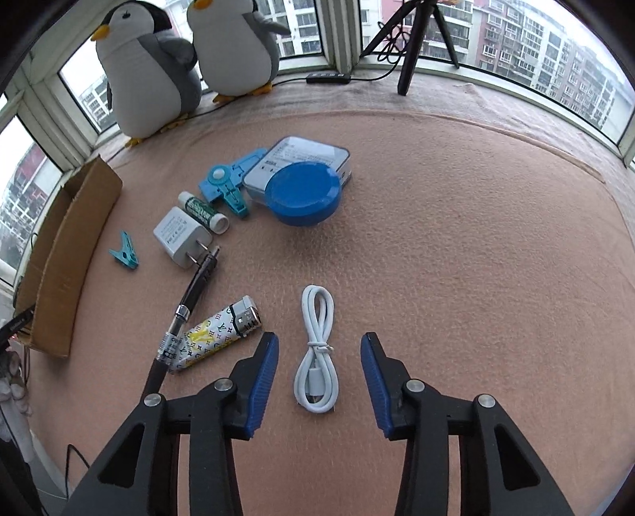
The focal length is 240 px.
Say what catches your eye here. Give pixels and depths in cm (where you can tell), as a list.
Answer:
- teal clip (125, 252): 18.6 cm
- patterned lighter (218, 334): 14.5 cm
- blue round lid (304, 195): 14.3 cm
- tripod (413, 48)
- white case (302, 159)
- coiled white cable (318, 349)

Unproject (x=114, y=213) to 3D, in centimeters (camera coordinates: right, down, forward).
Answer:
(-27.2, -8.2, 23.4)

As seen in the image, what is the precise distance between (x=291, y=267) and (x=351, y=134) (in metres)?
0.160

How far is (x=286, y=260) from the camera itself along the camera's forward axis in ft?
0.563

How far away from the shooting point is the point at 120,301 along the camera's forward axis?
17.8cm

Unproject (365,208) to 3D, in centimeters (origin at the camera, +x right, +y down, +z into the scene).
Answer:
(3.6, -5.2, 18.2)

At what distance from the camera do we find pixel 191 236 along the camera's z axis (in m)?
0.168

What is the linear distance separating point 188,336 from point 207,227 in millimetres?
96

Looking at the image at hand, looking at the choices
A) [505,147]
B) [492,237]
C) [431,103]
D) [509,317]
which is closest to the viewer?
[509,317]

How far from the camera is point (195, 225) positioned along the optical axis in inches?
6.65

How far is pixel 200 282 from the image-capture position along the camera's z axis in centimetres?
16.1

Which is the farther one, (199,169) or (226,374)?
(199,169)

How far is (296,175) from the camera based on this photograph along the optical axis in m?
0.150

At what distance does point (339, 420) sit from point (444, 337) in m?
0.082

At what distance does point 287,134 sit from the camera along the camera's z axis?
0.235 m

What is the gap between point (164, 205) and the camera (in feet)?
0.714

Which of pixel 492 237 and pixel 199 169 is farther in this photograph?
pixel 199 169

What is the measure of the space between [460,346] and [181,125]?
0.467m
